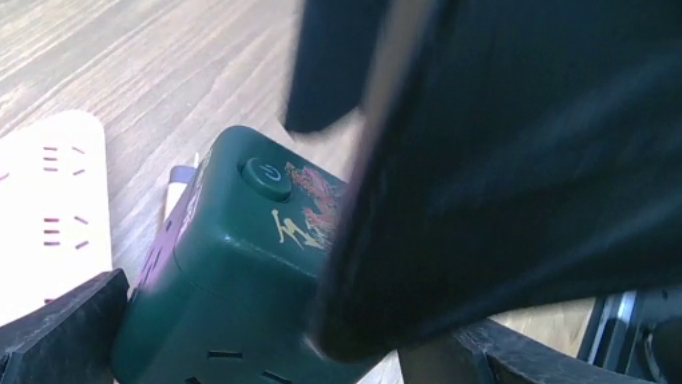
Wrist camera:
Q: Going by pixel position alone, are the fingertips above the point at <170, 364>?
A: Yes.
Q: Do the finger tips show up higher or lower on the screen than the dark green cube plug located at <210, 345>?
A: The finger tips are higher in the shot.
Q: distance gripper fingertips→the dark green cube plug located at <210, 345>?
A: It's 36 millimeters.
